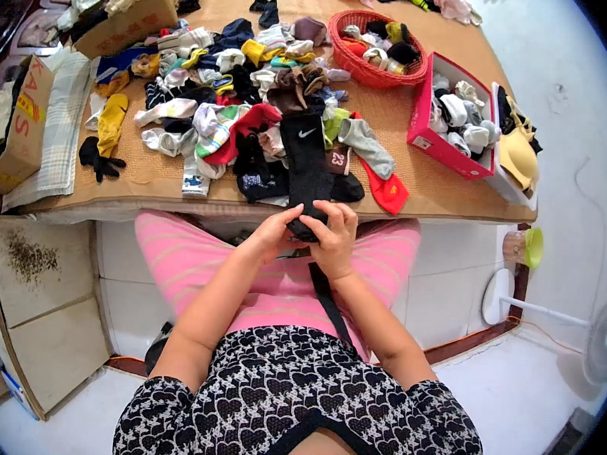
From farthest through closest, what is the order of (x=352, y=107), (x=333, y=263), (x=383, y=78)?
(x=352, y=107), (x=383, y=78), (x=333, y=263)

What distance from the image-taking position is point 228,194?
49.0 cm

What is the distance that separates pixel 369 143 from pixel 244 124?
27.7 cm

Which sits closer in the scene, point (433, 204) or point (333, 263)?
point (333, 263)

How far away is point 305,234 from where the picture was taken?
398 millimetres

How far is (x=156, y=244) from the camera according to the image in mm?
475

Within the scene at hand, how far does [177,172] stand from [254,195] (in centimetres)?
19.5

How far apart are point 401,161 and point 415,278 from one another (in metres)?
0.670

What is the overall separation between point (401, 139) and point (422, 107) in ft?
0.373

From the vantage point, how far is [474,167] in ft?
1.655

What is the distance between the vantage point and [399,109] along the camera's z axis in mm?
558

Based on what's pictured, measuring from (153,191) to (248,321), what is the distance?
374 mm

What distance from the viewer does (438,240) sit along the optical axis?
0.977 m

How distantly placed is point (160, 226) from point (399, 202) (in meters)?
0.560

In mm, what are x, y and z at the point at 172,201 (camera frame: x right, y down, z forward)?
(-307, -62, 497)

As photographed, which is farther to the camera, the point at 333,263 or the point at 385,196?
the point at 385,196

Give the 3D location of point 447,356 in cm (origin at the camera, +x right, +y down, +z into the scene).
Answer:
(88.7, 77.5, 108.8)

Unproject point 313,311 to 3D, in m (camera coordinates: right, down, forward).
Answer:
(0.018, 0.144, 0.391)

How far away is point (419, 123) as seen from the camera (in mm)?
519

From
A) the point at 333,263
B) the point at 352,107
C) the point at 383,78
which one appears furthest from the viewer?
the point at 352,107

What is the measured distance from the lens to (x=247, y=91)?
1.569 ft

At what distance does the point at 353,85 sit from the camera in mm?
523

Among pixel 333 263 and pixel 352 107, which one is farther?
pixel 352 107
